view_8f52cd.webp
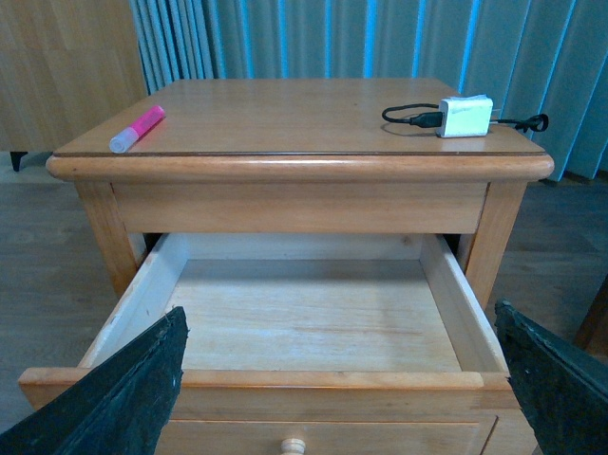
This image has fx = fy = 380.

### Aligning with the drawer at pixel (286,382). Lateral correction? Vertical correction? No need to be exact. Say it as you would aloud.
Left: two centimetres, then down: fifteen centimetres.

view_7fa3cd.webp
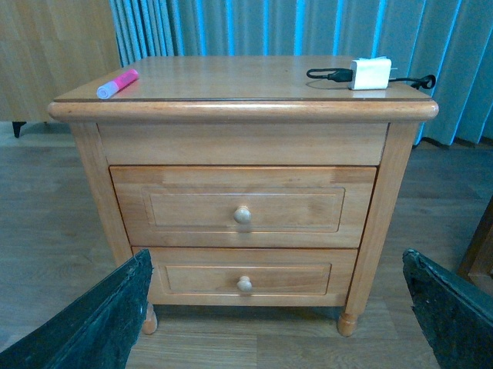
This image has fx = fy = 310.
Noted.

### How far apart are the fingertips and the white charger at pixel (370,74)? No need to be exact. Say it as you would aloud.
Thirty-eight centimetres.

